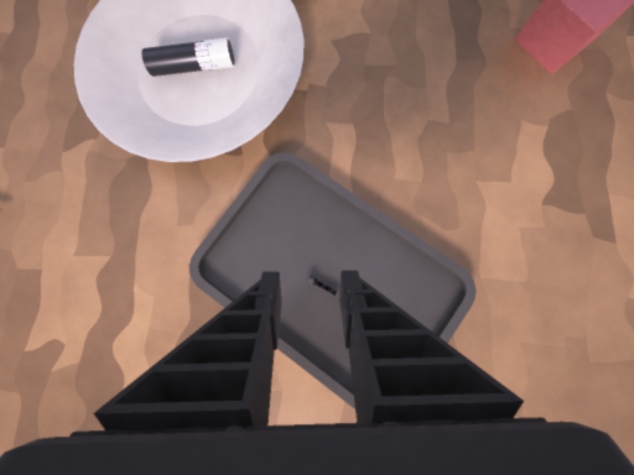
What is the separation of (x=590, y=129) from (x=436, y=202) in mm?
139

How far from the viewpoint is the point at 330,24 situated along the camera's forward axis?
270 mm

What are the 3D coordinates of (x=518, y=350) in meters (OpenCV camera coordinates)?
(0.147, 0.083, 0.221)

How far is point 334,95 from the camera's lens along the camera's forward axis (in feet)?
0.848

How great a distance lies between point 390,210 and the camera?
241mm

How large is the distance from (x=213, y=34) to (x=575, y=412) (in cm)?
41.2

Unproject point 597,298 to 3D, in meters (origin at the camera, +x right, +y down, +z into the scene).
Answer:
(0.208, 0.045, 0.224)

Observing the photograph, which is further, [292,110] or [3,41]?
[3,41]

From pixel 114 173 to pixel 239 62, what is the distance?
0.143 m

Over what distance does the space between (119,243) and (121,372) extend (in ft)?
0.329

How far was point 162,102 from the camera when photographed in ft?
0.852

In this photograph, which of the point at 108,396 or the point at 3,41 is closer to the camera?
the point at 108,396

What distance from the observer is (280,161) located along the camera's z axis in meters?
0.239

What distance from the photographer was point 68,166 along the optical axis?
0.258m

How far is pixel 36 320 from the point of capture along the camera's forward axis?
23.8 cm

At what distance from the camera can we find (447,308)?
0.225 metres
